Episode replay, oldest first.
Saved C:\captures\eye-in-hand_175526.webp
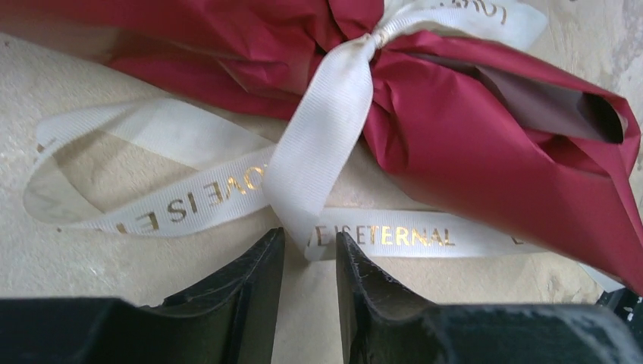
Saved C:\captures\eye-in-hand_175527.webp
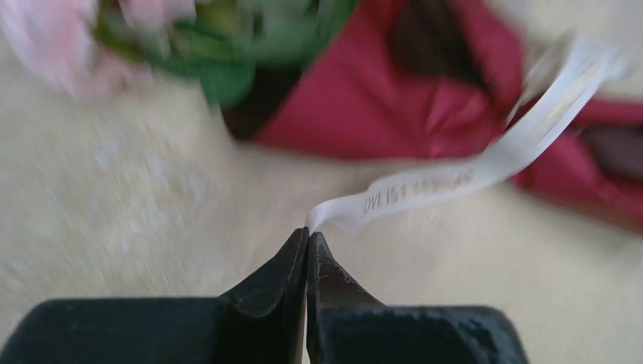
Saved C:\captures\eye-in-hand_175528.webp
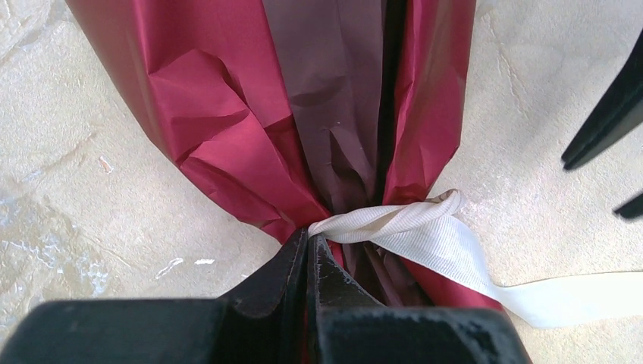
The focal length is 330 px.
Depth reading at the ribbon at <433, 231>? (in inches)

roughly 5.3 in

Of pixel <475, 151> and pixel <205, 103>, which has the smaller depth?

pixel <205, 103>

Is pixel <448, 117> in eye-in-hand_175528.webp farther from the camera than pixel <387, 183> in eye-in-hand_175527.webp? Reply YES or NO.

NO

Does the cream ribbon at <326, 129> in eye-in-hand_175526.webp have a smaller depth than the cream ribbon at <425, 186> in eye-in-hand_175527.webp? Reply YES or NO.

YES

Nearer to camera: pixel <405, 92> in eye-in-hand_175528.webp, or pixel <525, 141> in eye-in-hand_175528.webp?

pixel <405, 92> in eye-in-hand_175528.webp

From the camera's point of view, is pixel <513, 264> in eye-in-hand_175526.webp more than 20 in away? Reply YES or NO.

NO

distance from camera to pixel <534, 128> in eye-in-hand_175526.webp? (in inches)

roughly 4.8 in

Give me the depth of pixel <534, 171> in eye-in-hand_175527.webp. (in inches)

roughly 8.1 in

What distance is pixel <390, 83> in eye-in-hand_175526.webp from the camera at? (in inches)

roughly 5.1 in

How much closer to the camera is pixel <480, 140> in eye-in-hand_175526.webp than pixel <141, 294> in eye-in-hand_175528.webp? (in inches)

2.2 in

